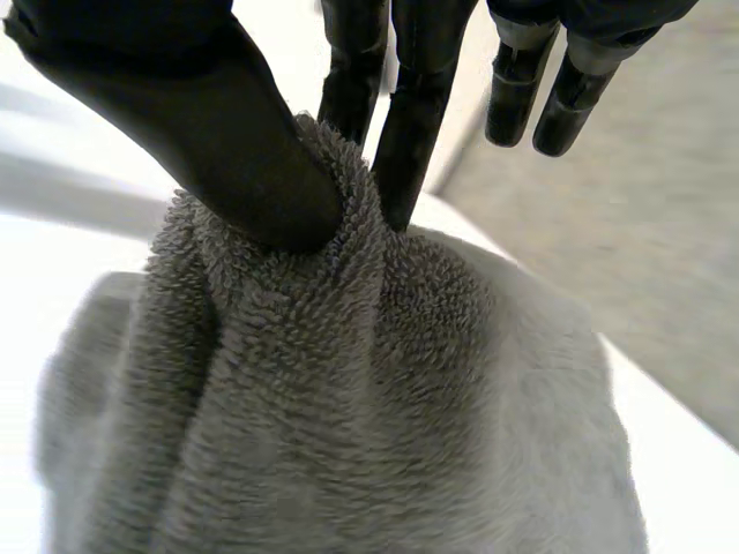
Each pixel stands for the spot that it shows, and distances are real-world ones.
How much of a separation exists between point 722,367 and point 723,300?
0.079 meters

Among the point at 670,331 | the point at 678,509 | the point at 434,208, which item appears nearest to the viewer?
the point at 678,509

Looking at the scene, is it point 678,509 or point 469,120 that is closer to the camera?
point 678,509

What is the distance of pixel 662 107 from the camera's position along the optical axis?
2.007 feet

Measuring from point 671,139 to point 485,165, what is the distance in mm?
308

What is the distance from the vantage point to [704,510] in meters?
0.404

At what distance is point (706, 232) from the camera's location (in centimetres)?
55.5

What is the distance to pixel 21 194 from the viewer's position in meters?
0.450

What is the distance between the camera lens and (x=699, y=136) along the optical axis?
57.3 centimetres

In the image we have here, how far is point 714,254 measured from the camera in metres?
0.546

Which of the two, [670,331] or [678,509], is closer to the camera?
[678,509]

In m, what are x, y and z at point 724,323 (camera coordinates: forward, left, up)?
(0.530, -0.423, -0.060)

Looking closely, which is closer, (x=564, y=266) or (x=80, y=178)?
(x=80, y=178)

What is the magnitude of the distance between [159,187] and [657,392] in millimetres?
653

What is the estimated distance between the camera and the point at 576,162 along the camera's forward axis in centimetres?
70.2

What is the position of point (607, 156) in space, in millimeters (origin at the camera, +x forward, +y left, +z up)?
(663, -356, 172)

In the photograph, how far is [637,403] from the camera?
0.514 meters

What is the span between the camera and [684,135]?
0.586m

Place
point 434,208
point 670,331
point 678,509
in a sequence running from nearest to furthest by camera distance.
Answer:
point 678,509, point 670,331, point 434,208

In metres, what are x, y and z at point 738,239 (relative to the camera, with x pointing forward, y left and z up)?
(0.529, -0.438, 0.040)

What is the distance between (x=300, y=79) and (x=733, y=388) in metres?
0.738

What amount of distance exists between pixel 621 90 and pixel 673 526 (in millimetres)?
567

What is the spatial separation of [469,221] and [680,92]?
36.9cm
